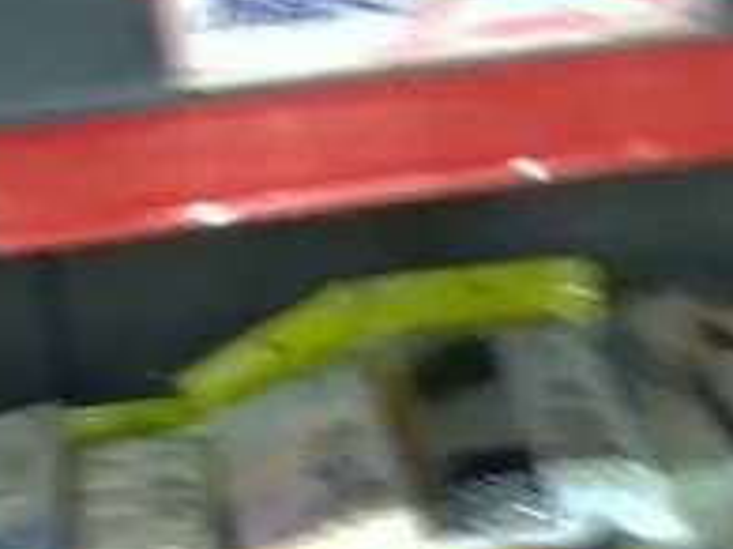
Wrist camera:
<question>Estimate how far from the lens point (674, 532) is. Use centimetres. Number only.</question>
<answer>71.3</answer>
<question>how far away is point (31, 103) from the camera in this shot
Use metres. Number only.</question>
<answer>0.428</answer>
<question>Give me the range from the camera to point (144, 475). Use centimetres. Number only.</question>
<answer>81.5</answer>
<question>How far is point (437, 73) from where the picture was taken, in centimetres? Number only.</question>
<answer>44.7</answer>
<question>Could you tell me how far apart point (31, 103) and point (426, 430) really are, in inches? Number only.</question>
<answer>15.7</answer>
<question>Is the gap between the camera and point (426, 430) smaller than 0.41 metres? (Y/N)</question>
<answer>N</answer>
